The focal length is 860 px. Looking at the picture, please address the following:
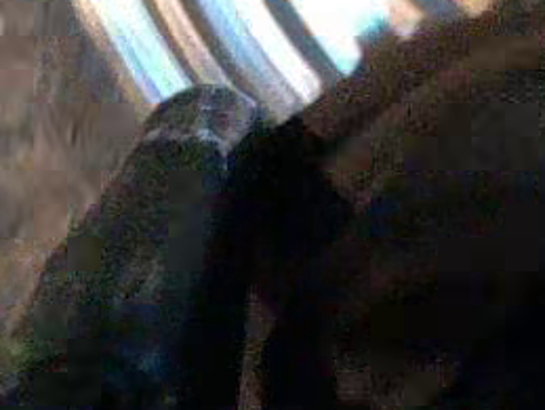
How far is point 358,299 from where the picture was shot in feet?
0.288

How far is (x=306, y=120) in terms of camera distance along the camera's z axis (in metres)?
0.100

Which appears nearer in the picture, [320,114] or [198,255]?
[198,255]

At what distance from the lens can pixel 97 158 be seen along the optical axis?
1.408 ft

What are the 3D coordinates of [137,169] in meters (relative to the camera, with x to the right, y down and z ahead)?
(-0.012, -0.003, 0.078)

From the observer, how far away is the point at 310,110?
0.102 meters

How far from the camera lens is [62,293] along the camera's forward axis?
0.207ft

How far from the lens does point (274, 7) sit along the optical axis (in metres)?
0.444

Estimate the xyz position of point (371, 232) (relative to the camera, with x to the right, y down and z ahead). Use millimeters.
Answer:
(10, 3, 88)

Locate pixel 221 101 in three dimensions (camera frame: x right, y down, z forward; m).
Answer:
(-0.005, -0.011, 0.091)

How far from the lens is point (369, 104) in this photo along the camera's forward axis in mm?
96

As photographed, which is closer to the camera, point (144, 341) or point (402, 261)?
point (144, 341)

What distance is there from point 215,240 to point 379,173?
0.024 m

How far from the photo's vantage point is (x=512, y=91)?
0.291 ft

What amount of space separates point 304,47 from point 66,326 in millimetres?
400

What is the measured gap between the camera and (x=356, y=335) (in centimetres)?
8.8

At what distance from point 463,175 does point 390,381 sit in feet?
0.072

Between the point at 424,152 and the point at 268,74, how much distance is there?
364mm

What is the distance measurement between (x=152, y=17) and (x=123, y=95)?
0.043 meters
